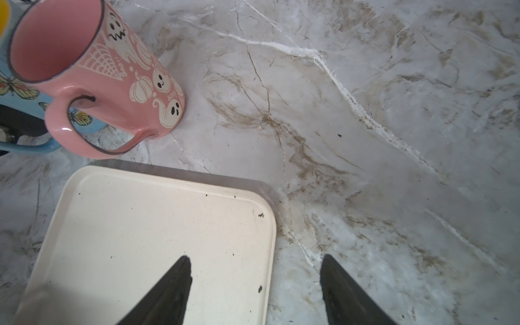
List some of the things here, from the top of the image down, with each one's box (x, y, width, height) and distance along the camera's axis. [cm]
- pink ceramic mug: [8, 0, 177, 159]; 13.3 cm
- white plastic tray: [14, 166, 262, 159]; 21.7 cm

